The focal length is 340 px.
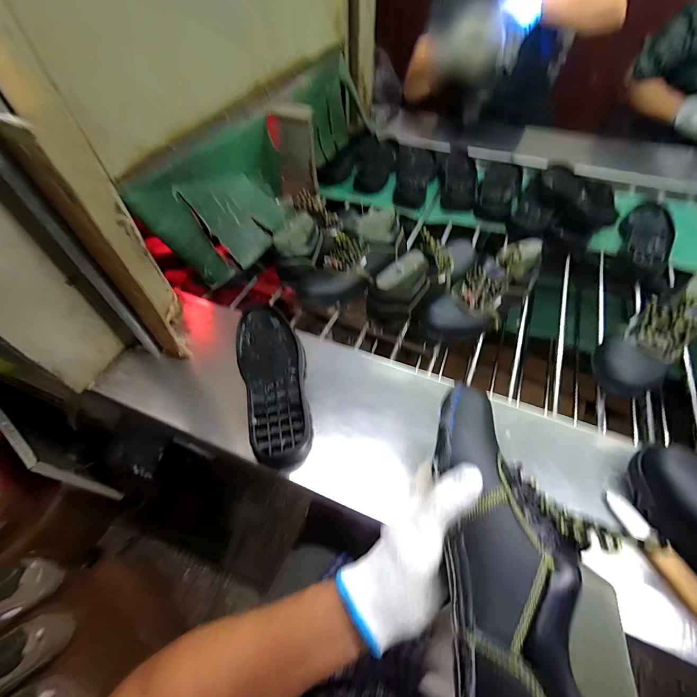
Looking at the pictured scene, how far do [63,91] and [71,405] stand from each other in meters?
0.560

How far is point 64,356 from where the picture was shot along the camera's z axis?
0.481 m

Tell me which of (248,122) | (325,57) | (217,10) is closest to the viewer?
(217,10)

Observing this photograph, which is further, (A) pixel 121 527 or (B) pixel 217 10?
(A) pixel 121 527

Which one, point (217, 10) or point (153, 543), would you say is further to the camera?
point (153, 543)

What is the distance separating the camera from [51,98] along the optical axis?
1.260 feet

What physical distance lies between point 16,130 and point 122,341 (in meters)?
0.338

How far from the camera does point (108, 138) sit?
1.539 ft

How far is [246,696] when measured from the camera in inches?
10.66

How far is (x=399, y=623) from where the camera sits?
0.884 ft

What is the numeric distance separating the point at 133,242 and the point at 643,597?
912 millimetres

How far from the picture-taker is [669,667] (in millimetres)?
847

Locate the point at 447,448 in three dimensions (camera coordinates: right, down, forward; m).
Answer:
(0.091, 0.091, 0.307)

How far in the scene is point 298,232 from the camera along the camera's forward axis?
681mm

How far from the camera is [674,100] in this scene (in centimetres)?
104.3

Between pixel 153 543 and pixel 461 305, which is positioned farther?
pixel 153 543

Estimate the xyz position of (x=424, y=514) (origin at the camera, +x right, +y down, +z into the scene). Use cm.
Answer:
(6.2, 13.6, 27.6)

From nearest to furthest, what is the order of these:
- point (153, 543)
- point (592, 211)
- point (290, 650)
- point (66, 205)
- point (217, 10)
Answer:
point (290, 650)
point (66, 205)
point (217, 10)
point (592, 211)
point (153, 543)

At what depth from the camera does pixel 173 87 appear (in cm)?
53.1

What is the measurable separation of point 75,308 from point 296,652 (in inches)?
21.00

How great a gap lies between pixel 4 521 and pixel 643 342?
4.235 ft

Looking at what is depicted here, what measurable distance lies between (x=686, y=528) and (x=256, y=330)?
0.641 metres

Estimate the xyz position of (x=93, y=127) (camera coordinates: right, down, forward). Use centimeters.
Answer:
(-33.8, -29.3, 44.7)
